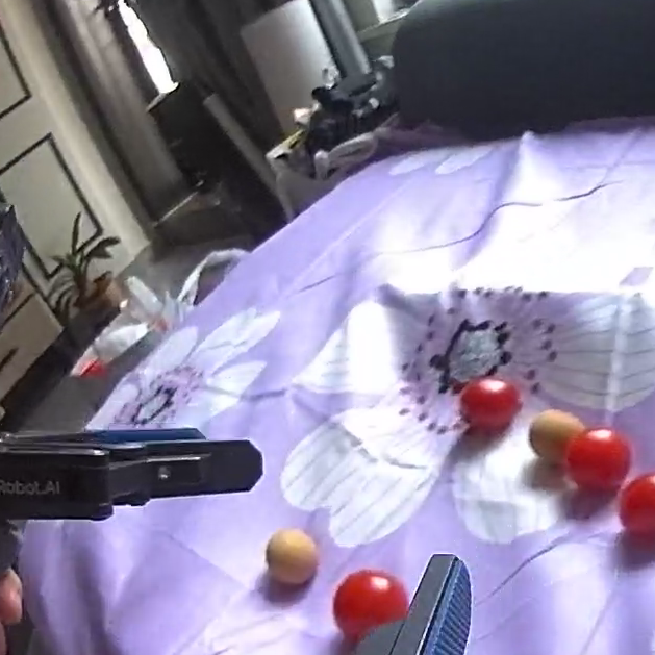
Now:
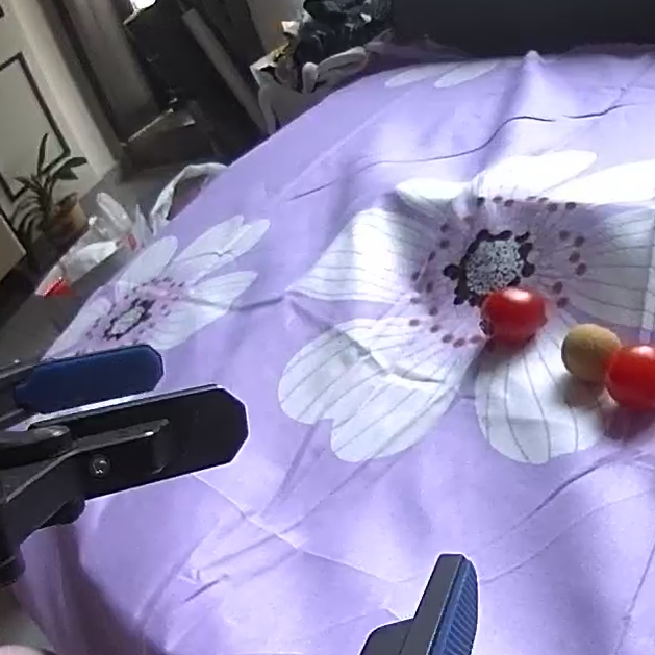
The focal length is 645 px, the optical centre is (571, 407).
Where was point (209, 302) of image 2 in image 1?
[224, 391]
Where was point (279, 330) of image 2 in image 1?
[282, 422]
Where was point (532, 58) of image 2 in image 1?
[526, 140]
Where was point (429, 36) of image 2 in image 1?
[432, 120]
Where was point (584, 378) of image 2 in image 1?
[550, 461]
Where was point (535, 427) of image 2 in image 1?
[503, 509]
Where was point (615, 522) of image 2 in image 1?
[567, 596]
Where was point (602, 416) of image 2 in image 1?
[564, 497]
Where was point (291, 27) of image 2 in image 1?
[302, 115]
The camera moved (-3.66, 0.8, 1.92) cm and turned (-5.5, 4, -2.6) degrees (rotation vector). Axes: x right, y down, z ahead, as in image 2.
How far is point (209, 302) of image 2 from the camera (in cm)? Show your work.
Same point in image 1: (224, 391)
Lens distortion: too large to triangulate
Depth ≈ 38.7 cm
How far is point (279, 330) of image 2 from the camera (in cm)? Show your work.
Same point in image 1: (282, 422)
Lens distortion: too large to triangulate
Depth ≈ 31.0 cm
